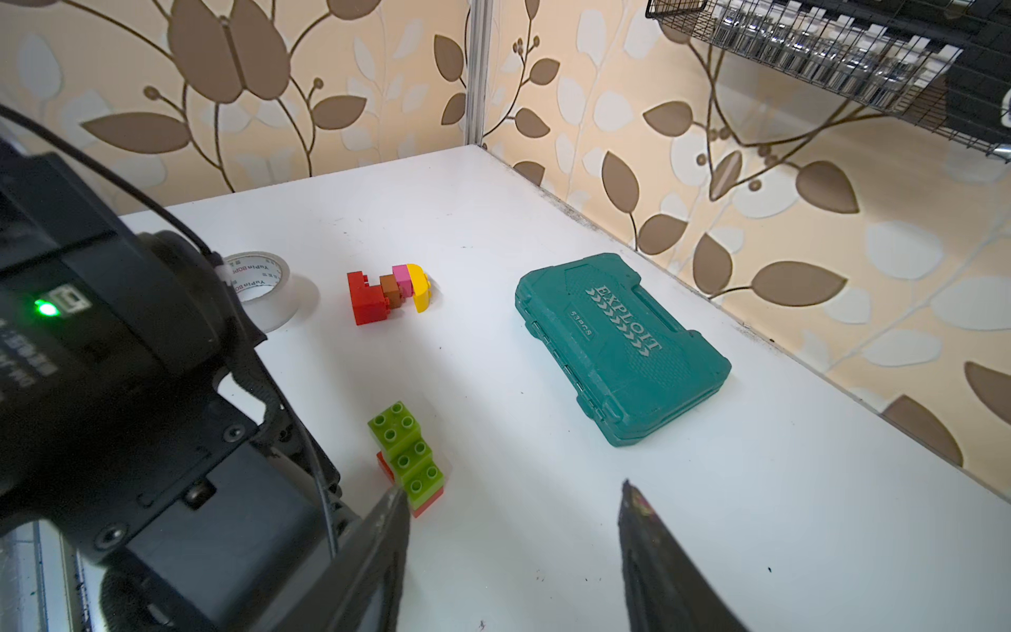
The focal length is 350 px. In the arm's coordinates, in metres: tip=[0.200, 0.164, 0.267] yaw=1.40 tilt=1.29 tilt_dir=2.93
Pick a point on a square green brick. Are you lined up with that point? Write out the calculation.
Square green brick: at (395, 426)
Where the gripper would land if lowered vertically: below the picture
Offset right in the picture ~ -0.079 m
Offset up in the picture ~ 0.130 m
Picture right, in the arm's axes = (cos(yaw), sin(yaw)) = (cos(1.40), sin(1.40)) = (0.170, 0.985)
Picture up, in the arm's axes = (-sin(yaw), cos(yaw)) = (-0.985, 0.170)
Move = offset right * picture right + offset up * picture up = -0.079 * (0.170, 0.985) + 0.130 * (-0.985, 0.170) = (-0.141, -0.056) m
Goal = tip + move = (0.200, 0.164) + (-0.141, -0.056) = (0.059, 0.108) m
Distance to move = sqrt((-0.141)**2 + (-0.056)**2) = 0.152 m
Lined up (within 0.02 m)? 0.152 >= 0.02, so no
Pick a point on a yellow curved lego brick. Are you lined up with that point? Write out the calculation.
Yellow curved lego brick: at (419, 279)
Where the gripper would land if lowered vertically: below the picture
Offset right in the picture ~ -0.103 m
Offset up in the picture ~ 0.352 m
Picture right, in the arm's axes = (cos(yaw), sin(yaw)) = (cos(1.40), sin(1.40)) = (0.170, 0.985)
Picture up, in the arm's axes = (-sin(yaw), cos(yaw)) = (-0.985, 0.170)
Move = offset right * picture right + offset up * picture up = -0.103 * (0.170, 0.985) + 0.352 * (-0.985, 0.170) = (-0.364, -0.042) m
Goal = tip + move = (0.200, 0.164) + (-0.364, -0.042) = (-0.164, 0.122) m
Distance to move = sqrt((-0.364)**2 + (-0.042)**2) = 0.366 m
Lined up (within 0.02 m)? 0.366 >= 0.02, so no
